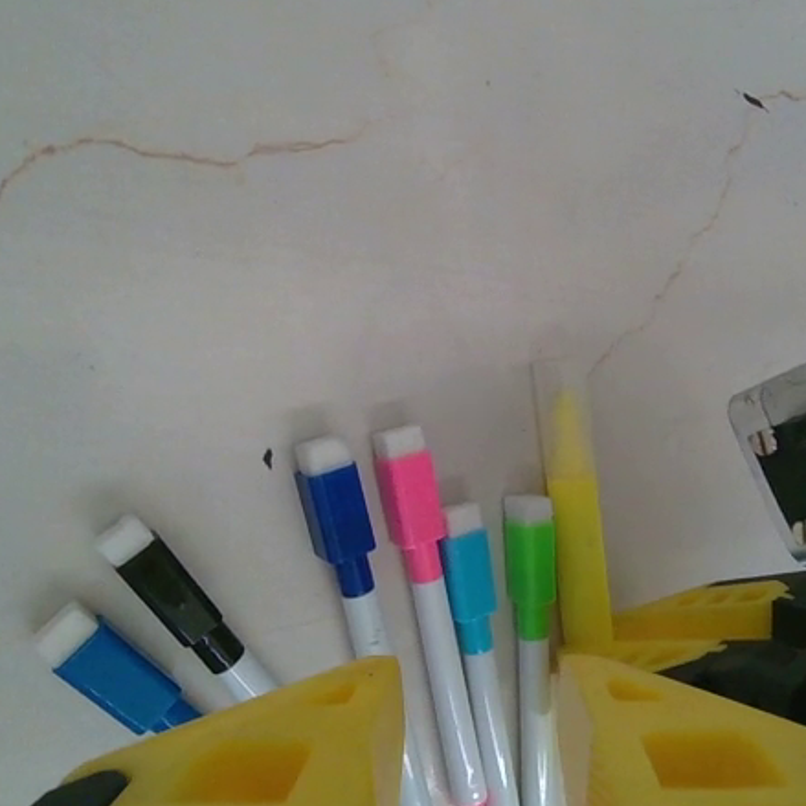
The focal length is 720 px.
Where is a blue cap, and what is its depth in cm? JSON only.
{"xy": [465, 553], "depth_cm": 19.6}
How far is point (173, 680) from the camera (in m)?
0.16
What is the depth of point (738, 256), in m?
0.27
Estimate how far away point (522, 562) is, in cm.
20.8
